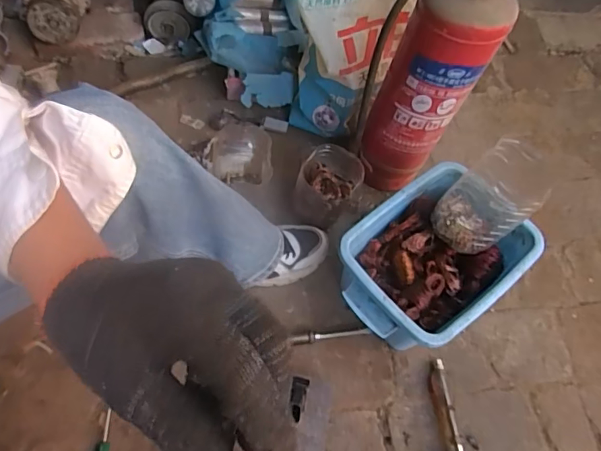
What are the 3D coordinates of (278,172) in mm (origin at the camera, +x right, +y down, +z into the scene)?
(-46, -105, 912)

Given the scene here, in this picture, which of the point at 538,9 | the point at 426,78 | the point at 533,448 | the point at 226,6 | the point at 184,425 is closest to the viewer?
the point at 184,425

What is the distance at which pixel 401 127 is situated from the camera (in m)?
0.779

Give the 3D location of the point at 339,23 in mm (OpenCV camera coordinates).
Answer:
(61, -331, 759)

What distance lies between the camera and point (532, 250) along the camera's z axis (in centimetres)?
71.8

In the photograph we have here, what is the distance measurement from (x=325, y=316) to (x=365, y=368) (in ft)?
0.330

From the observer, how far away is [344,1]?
2.416ft

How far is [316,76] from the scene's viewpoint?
0.853 m

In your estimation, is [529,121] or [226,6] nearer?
[226,6]

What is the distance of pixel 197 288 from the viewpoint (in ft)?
0.715

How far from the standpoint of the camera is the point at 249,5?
1.003 m

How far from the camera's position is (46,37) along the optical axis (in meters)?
0.957

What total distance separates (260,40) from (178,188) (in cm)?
62.2

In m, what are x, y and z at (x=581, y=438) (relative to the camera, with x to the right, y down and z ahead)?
(0.402, 0.303, 0.776)

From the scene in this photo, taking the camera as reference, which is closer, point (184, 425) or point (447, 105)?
point (184, 425)

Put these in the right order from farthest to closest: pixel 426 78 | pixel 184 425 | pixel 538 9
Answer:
pixel 538 9 > pixel 426 78 > pixel 184 425

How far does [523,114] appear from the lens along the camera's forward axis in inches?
41.42

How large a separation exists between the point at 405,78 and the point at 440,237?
243 millimetres

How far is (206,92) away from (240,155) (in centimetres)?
19.9

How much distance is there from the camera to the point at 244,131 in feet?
3.019

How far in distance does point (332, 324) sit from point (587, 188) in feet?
1.877

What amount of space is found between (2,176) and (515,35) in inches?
45.75

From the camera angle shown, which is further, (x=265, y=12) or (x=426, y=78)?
(x=265, y=12)
